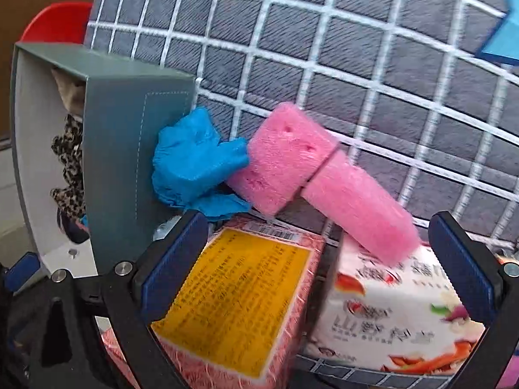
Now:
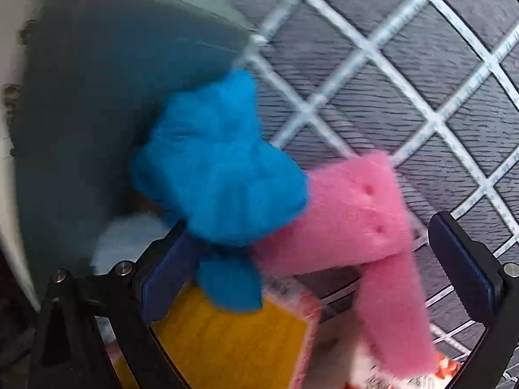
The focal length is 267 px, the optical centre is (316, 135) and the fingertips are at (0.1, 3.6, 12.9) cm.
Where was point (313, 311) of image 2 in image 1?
[314, 243]
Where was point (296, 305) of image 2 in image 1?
[298, 242]
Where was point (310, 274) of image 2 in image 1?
[288, 211]
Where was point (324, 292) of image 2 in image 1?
[318, 228]
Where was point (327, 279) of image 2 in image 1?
[313, 215]
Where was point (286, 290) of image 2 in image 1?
[288, 235]
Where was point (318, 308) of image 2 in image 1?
[319, 241]
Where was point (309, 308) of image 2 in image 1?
[310, 242]
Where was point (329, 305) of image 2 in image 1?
[328, 237]
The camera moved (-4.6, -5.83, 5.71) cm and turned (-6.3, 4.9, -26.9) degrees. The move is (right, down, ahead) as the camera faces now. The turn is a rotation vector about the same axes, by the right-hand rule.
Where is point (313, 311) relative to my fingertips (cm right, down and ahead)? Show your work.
Match in image 1: (314, 243)
Lens distortion: too large to triangulate
Depth: about 13.7 cm
Right of the camera: about -0.2 cm
Down from the camera: about 10.8 cm
Offset = (right, down, depth) - fingertips = (-0.2, 10.8, 13.7) - (0.1, 3.6, 12.9) = (-0.3, 7.2, 0.8) cm
Would the fingertips close on that exact spot? no
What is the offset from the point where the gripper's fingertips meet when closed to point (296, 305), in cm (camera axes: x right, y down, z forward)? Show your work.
Match in image 1: (298, 242)
Lens distortion: too large to triangulate
Depth: about 13.4 cm
Right of the camera: about -1.2 cm
Down from the camera: about 10.0 cm
Offset = (right, down, depth) - fingertips = (-1.2, 10.0, 13.4) - (0.1, 3.6, 12.9) = (-1.3, 6.4, 0.5) cm
Would the fingertips close on that exact spot? no
